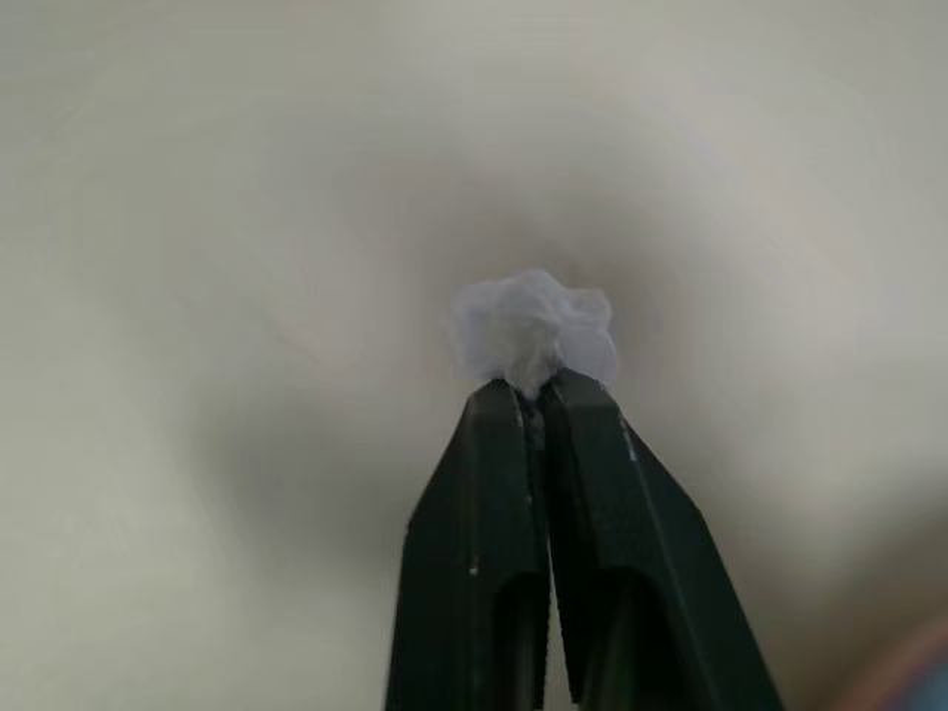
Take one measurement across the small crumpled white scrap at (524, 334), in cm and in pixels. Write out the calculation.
Actual size: about 2.6 cm
Edge pixels: (455, 343), (609, 325)
Apparent size = sqrt((609 - 455)^2 + (343 - 325)^2) = 155 px
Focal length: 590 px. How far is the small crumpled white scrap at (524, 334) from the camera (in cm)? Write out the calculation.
Depth = focal length * actual size / apparent size = 590 * 2.6 / 155 = 9.9 cm
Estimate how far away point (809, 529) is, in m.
0.120
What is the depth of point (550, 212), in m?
0.125
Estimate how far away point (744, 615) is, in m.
0.057
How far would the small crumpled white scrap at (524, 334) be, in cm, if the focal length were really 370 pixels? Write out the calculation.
Depth = focal length * actual size / apparent size = 370 * 2.6 / 155 = 6.2 cm
